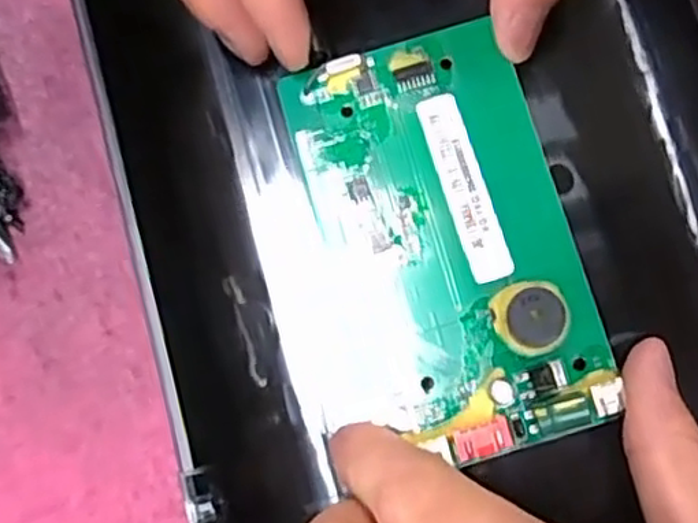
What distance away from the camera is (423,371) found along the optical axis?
0.201 meters

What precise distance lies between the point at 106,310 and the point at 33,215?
0.034m

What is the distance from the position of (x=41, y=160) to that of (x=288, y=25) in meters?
0.080

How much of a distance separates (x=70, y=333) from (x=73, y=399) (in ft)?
0.055

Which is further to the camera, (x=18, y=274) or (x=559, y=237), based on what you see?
(x=18, y=274)

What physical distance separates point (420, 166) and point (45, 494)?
0.123 m

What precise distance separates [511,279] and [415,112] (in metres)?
0.050

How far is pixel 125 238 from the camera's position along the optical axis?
0.750 feet

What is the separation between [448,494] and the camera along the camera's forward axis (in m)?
0.157

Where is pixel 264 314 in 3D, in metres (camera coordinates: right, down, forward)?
(-0.021, 0.013, 0.215)

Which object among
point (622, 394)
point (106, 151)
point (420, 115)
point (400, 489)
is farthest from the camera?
point (106, 151)

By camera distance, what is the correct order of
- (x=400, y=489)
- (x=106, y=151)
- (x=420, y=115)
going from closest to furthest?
(x=400, y=489)
(x=420, y=115)
(x=106, y=151)

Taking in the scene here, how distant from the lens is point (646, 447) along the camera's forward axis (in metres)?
0.176

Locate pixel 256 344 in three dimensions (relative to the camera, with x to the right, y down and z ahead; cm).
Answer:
(-2.3, 2.1, 21.5)

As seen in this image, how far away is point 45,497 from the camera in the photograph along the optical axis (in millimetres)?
218

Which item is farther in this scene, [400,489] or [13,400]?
[13,400]

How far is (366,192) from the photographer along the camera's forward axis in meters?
0.210

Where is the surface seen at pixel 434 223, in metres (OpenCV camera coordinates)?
(0.022, -0.009, 0.207)

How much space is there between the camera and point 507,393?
0.621 feet

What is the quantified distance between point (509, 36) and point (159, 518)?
148 millimetres

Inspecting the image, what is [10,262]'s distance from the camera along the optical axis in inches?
9.19

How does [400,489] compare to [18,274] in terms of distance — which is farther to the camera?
[18,274]

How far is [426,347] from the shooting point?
0.663ft
